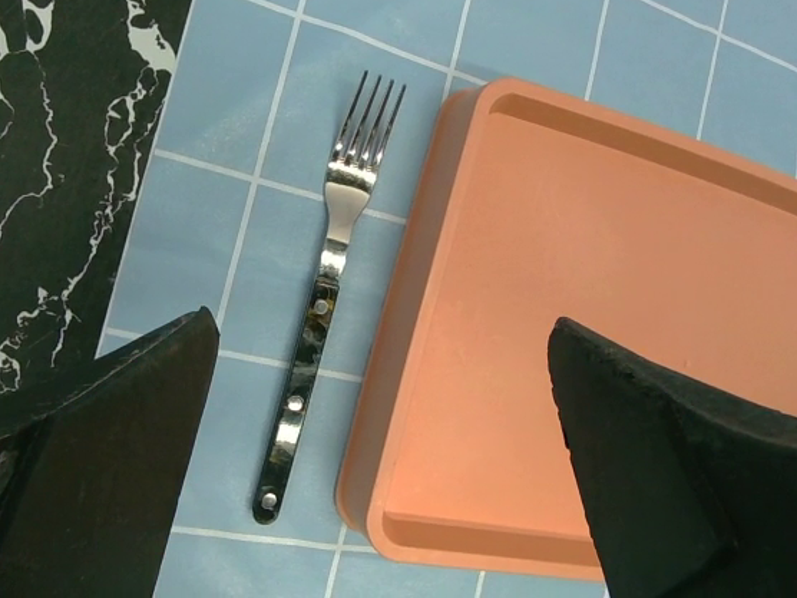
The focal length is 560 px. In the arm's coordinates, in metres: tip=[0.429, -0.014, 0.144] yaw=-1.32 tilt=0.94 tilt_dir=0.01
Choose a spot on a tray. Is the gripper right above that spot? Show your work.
Tray: pixel (559, 207)
Going straight down, the gripper lands at: (306, 304)
Error right in the image ≈ 0.129 m
Error up in the image ≈ 0.049 m
Image right, in the arm's axes = (cos(yaw), sin(yaw)) = (cos(-1.32), sin(-1.32)) = (0.248, -0.969)
Image up, in the arm's axes = (-sin(yaw), cos(yaw)) = (0.969, 0.248)
Move = error right · image right + error up · image up = 0.129 · (0.248, -0.969) + 0.049 · (0.969, 0.248) = (0.079, -0.113) m
Target = tip + move = (0.429, -0.014) + (0.079, -0.113) = (0.508, -0.127) m
Distance to move = √(0.079² + (-0.113)²) = 0.138 m
Lined up (within 0.02 m)? 0.138 ≥ 0.02, so no
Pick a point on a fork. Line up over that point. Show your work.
Fork: pixel (359, 149)
Going straight down, the gripper lands at: (306, 304)
Error right in the image ≈ 0.025 m
Error up in the image ≈ 0.075 m
Image right, in the arm's axes = (cos(yaw), sin(yaw)) = (cos(-1.32), sin(-1.32)) = (0.248, -0.969)
Image up, in the arm's axes = (-sin(yaw), cos(yaw)) = (0.969, 0.248)
Move = error right · image right + error up · image up = 0.025 · (0.248, -0.969) + 0.075 · (0.969, 0.248) = (0.079, -0.006) m
Target = tip + move = (0.429, -0.014) + (0.079, -0.006) = (0.508, -0.020) m
Distance to move = √(0.079² + (-0.006)²) = 0.079 m
Lined up before the move (within 0.02 m)? 0.079 ≥ 0.02, so no
